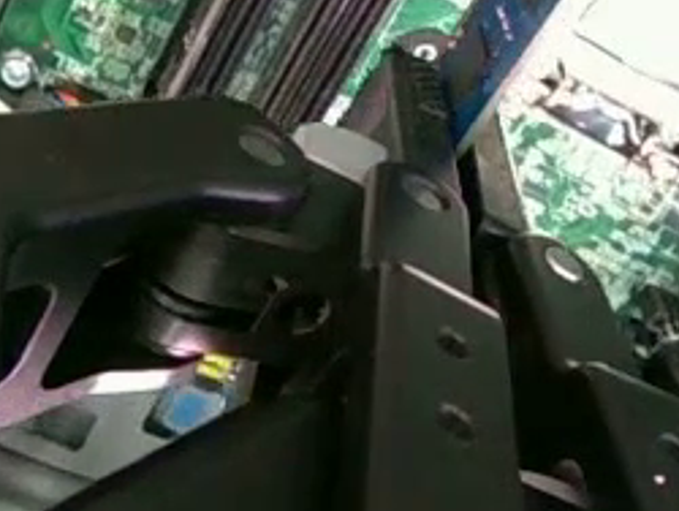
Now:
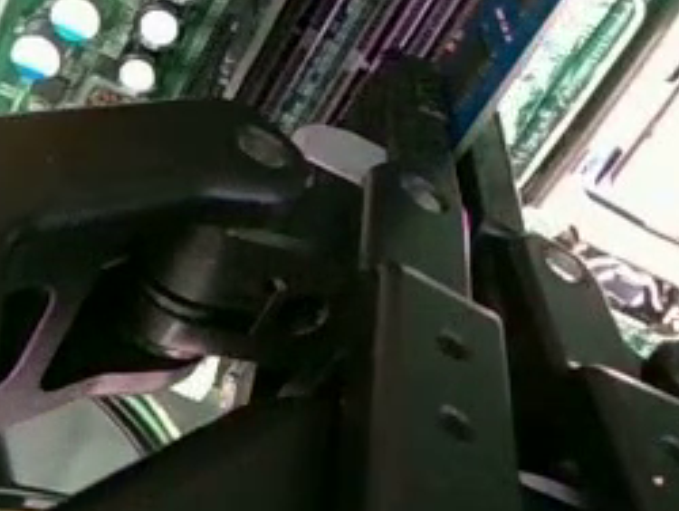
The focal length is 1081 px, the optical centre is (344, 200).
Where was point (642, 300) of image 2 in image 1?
[621, 135]
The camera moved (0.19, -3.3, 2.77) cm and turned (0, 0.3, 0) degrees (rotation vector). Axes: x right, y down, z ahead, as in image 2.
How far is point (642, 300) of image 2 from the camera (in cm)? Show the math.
Same point in image 1: (621, 135)
Lens distortion: small
Without the rotation = (621, 135) rotated by (0, -0.3, 0) degrees = (615, 135)
Shift in y = 135 - 300 = -165 px
Pixels from centre = 135 - 200 = -65 px
Depth = (focal length * move down - pixels from centre * move ahead) / shift = (1081 * (-3.3) - (-65) * 2.77) / (-165) = (-3567.3 - (-180.05)) / (-165) = -3387.25 / (-165) = 20.5 cm
